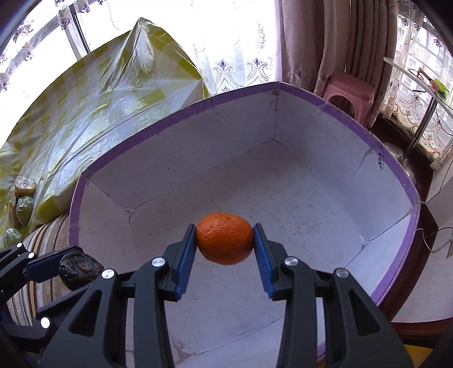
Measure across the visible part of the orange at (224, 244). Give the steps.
Real span ≈ 3.6 cm
Edges: (224, 265), (225, 212)
Apparent span = √((225 - 224)² + (265 - 212)²) = 53 px
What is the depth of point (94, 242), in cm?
14.7
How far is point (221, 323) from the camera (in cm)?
15.8
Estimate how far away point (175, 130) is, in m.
0.204
